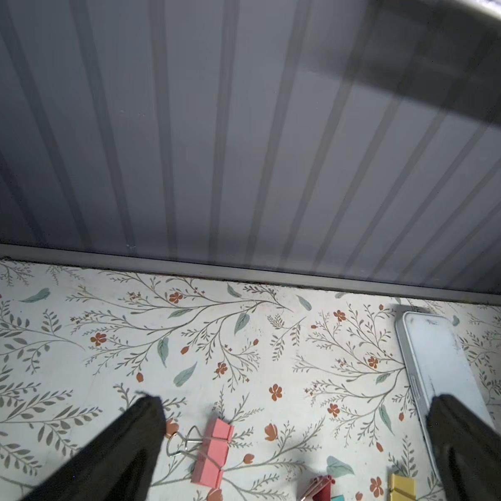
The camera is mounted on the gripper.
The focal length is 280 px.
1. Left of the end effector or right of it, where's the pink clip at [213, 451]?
left
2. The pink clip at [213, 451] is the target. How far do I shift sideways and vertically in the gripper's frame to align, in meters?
0.078 left and 0.201 down
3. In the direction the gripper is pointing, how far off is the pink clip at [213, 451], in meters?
0.100
